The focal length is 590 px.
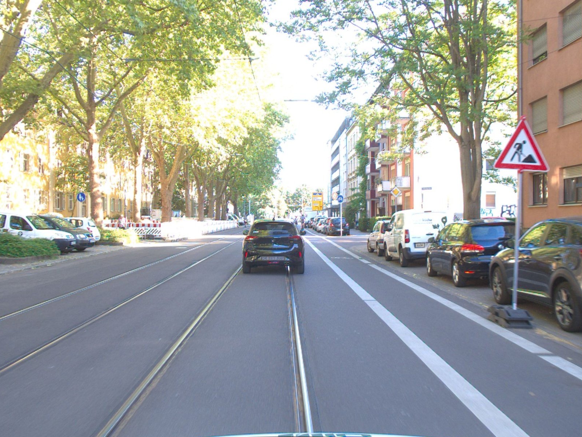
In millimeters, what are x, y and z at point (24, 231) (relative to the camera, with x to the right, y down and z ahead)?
(-10796, 485, 23886)

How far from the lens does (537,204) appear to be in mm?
24922

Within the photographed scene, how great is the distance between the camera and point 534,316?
921 centimetres

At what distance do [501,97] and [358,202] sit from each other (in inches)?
1591

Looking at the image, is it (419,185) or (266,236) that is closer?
(266,236)

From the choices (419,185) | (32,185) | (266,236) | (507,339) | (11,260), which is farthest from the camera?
(32,185)

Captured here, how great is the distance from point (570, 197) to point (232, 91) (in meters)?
31.5

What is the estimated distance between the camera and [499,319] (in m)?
8.97

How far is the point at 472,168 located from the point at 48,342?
22.6m

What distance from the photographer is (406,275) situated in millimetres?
16037

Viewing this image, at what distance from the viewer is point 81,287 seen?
13059mm

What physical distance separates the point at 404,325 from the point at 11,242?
1712cm

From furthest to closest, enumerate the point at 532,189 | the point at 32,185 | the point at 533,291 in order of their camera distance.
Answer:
the point at 32,185, the point at 532,189, the point at 533,291

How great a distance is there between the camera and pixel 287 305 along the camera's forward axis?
33.6 ft

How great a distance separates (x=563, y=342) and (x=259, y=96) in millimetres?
45098

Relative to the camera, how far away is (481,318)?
362 inches

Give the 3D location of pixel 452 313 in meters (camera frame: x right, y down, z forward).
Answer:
(2.64, 1.47, 9.57)

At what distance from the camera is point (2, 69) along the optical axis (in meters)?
21.0

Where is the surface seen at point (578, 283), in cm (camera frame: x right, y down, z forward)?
(387, 83, 789)

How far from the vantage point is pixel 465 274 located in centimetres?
1314

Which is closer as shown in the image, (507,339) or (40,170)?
(507,339)

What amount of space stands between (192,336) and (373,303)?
3983mm

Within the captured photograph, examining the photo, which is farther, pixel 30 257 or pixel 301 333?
pixel 30 257
